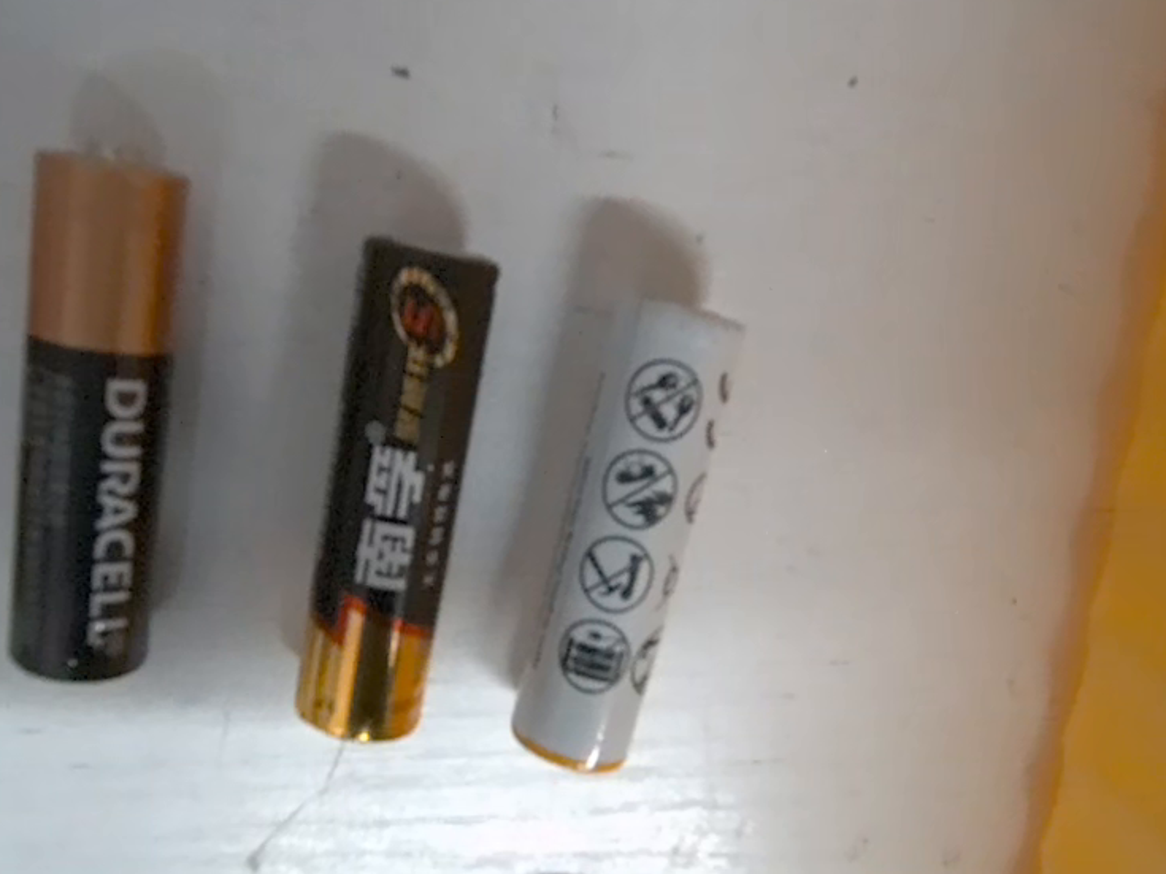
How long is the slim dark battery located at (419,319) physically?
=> It comes to about 4.8 cm.
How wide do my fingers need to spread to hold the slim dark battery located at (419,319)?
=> Roughly 1.3 cm.
